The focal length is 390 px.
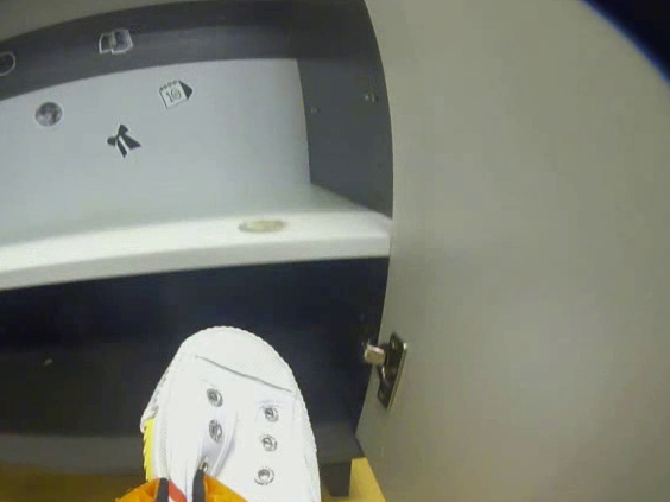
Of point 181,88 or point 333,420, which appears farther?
point 181,88

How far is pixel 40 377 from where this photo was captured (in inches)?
12.07

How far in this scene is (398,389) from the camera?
0.798 ft

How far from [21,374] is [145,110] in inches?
15.83

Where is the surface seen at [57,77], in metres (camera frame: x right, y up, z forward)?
(-0.304, 0.276, 0.343)

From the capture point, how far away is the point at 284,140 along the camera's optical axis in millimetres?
477

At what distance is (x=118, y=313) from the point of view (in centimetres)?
43.9

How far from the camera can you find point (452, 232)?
194mm

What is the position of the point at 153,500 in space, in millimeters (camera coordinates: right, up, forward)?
(-52, -92, 87)

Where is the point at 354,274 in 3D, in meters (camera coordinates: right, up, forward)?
(0.017, -0.022, 0.325)

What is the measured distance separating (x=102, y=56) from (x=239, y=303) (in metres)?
0.42

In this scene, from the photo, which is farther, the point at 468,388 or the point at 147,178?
the point at 147,178

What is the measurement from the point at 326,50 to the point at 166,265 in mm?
301

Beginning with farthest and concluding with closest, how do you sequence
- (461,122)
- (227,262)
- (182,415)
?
(227,262) → (461,122) → (182,415)

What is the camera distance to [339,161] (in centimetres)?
38.7

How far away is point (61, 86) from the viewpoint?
34.9cm

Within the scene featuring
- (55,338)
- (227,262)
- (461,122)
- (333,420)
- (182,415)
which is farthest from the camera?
(55,338)

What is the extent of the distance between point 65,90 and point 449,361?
506 mm

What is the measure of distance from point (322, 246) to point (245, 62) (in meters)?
0.34

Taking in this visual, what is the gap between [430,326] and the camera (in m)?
0.21

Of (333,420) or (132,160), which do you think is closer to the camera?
(333,420)

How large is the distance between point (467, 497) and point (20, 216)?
0.57 m

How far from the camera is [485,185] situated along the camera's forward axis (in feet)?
0.54
